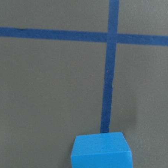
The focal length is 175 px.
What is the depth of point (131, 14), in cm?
17.4
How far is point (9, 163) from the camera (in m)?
0.194
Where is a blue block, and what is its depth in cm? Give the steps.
Location: (101, 156)
Edge pixels: (70, 156), (131, 156)
Span in the image = 131 - 70 = 61 px
Real span: about 4.5 cm
Depth = focal length * real span / span in the image = 175 * 4.5 / 61 = 12.9 cm
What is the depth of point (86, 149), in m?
0.140
